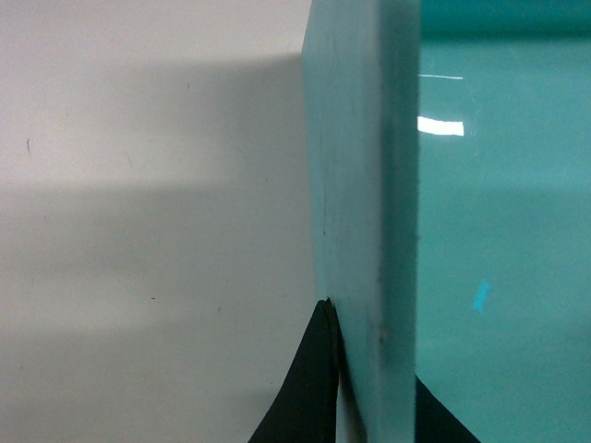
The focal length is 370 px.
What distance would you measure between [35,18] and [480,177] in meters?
0.174

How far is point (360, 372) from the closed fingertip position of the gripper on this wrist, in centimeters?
2.9

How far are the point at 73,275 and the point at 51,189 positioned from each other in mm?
31

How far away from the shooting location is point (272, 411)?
6.4cm

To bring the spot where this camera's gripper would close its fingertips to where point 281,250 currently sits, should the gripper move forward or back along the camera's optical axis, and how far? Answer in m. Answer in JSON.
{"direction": "forward", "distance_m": 0.040}

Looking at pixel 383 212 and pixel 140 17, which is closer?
pixel 383 212

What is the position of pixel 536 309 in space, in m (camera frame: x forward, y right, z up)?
(0.154, 0.096, -0.033)

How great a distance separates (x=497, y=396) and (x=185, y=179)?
0.154 m

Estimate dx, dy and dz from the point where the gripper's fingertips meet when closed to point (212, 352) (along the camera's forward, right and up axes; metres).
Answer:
(0.041, -0.043, -0.024)

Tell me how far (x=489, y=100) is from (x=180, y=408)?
165 mm

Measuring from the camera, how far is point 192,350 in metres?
0.141

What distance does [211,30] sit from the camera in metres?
0.141

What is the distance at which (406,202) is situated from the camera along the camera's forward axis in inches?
2.10

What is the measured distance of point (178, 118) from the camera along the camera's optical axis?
0.438ft

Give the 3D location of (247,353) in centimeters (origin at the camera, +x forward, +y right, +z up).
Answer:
(14.2, -2.2, -4.8)

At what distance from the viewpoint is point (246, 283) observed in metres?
0.140

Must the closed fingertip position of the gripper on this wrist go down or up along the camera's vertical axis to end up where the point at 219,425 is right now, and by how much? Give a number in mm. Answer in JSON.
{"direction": "down", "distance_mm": 53}

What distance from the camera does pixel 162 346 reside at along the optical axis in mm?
139

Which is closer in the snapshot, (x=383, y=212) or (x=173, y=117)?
(x=383, y=212)

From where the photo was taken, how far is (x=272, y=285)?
0.141 m

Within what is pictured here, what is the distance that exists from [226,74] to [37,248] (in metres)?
0.095

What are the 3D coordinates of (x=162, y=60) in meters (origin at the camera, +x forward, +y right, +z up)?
(0.132, -0.050, 0.060)

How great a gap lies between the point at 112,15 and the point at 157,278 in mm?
101

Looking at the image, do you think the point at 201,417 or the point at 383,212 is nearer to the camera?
the point at 383,212

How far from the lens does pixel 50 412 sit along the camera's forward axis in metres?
0.138
